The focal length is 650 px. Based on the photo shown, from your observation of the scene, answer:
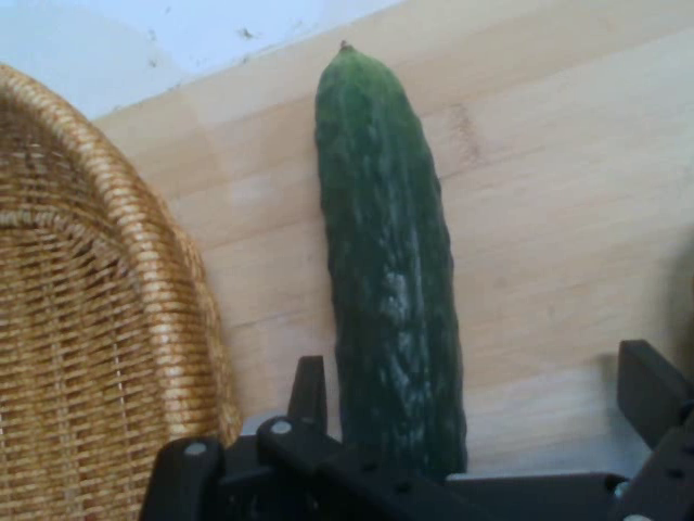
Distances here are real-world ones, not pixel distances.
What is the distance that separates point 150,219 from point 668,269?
0.504 feet

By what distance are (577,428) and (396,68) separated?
0.135 m

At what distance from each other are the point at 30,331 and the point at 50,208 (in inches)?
1.95

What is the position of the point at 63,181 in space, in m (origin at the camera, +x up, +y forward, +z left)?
(0.030, 0.256, 0.110)

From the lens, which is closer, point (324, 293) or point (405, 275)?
point (405, 275)

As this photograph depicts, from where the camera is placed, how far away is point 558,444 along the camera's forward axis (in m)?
0.203

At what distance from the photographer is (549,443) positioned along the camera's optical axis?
8.01 inches

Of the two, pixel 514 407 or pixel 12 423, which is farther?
pixel 12 423

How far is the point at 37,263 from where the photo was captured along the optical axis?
0.265m

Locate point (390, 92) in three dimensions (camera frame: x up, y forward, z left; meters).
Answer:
(0.053, 0.210, -0.014)

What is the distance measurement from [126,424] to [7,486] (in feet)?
0.191

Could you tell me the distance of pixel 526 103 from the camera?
0.722 ft

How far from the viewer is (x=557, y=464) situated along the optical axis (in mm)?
202

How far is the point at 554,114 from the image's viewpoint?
21.7 cm

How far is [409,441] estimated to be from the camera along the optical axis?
18.3 centimetres

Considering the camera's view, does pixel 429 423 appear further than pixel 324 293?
No

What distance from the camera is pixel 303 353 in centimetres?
23.0

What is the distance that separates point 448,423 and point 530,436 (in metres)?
0.035

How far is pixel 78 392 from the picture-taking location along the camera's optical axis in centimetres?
25.2

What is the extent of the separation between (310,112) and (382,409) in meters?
0.115

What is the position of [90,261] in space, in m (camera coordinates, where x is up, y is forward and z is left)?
(-0.001, 0.261, 0.101)
